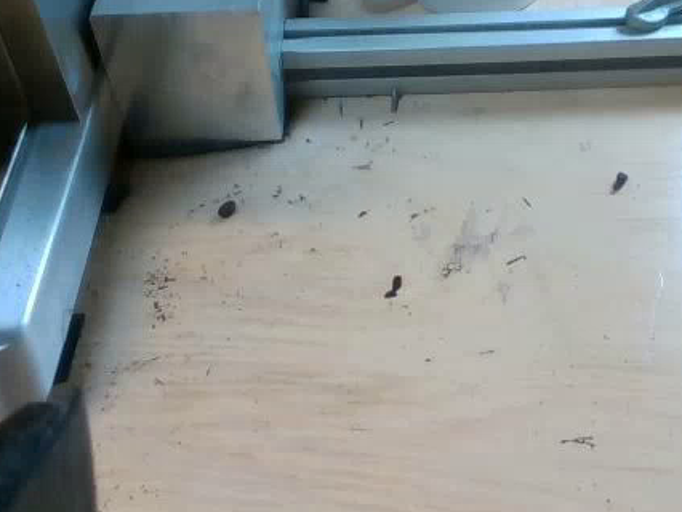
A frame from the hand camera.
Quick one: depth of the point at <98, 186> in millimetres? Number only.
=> 446
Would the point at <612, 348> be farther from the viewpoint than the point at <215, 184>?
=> no
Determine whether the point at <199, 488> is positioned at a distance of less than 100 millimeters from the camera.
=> no
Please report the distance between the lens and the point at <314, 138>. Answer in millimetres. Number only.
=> 502
